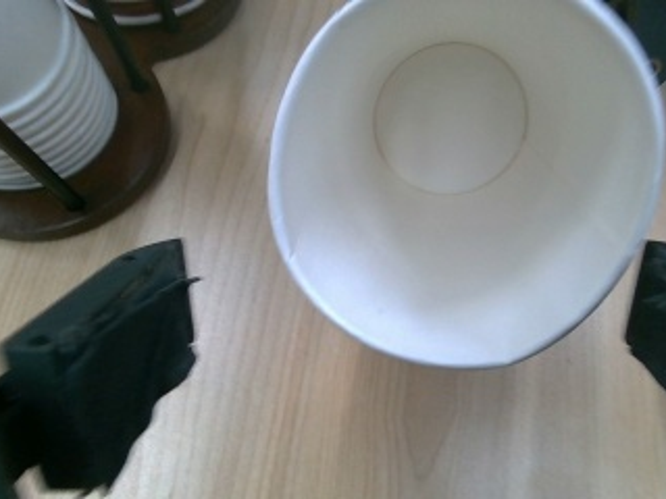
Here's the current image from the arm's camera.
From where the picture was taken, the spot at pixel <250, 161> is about 22.4 centimetres away.
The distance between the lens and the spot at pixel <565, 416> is 19.1 centimetres.
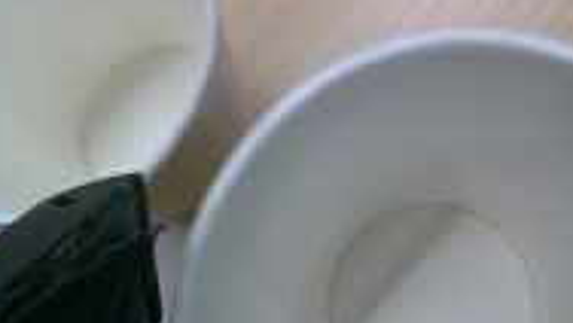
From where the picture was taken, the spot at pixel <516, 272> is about 19.1 centimetres away.
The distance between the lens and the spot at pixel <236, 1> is 22.5 centimetres.
